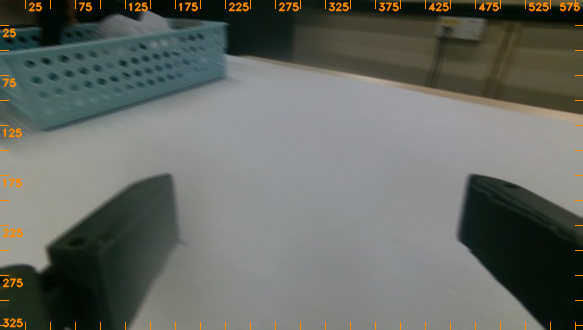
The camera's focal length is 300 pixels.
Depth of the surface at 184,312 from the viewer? Around 148 mm
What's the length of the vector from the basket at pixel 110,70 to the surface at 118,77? Around 12 mm
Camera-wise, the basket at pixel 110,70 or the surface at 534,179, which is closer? The surface at 534,179
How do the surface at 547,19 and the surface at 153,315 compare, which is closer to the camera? The surface at 153,315
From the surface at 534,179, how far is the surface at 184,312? Around 272 mm
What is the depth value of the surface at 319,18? Around 1599 mm
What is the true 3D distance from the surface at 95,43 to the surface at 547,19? Around 1086 mm
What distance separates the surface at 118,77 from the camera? Around 362 mm
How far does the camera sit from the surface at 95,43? Around 329 mm
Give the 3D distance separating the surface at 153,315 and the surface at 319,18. Around 1702 mm
